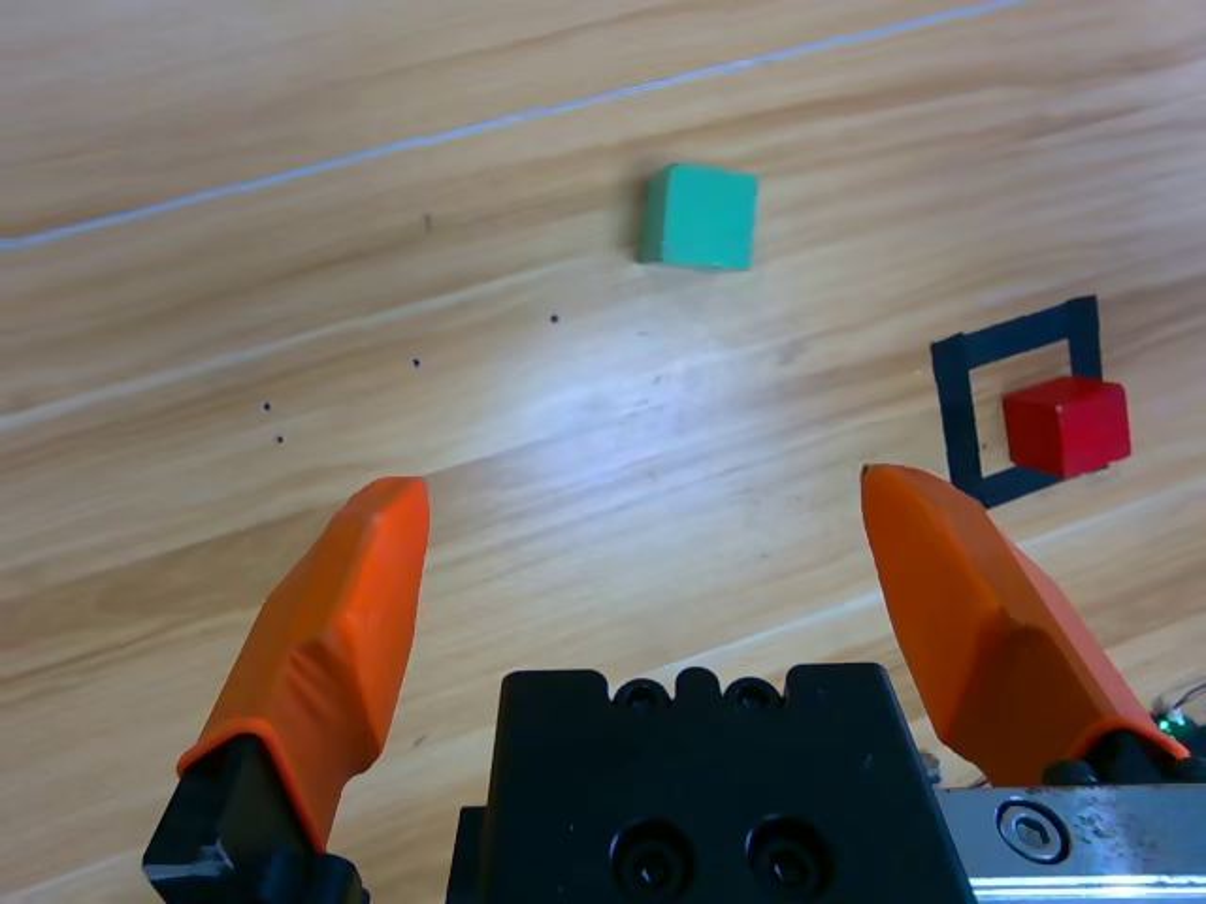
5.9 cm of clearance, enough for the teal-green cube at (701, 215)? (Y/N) Y
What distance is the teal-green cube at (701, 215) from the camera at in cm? about 31.1 cm
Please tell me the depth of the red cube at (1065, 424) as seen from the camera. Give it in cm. about 36.9 cm
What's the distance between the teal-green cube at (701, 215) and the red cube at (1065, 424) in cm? about 21.7 cm
